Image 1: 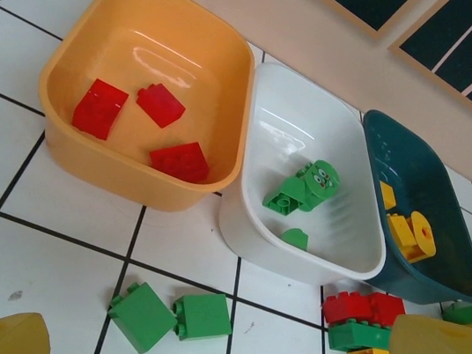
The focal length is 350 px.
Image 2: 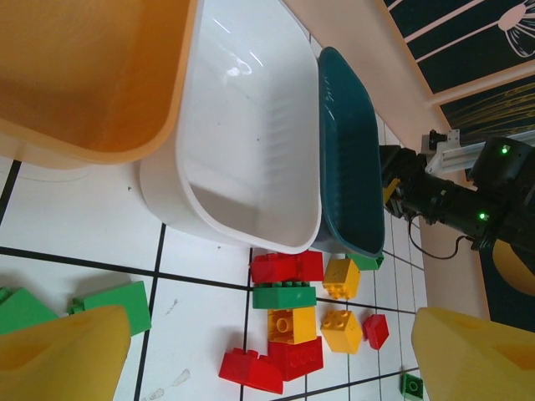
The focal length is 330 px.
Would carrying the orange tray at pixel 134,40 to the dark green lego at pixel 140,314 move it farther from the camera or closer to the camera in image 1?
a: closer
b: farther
a
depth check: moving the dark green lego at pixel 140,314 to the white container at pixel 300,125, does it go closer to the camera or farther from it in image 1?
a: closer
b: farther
b
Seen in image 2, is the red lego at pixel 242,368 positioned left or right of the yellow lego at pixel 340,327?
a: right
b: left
b
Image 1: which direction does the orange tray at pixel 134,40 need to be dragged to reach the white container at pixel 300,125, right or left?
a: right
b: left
a
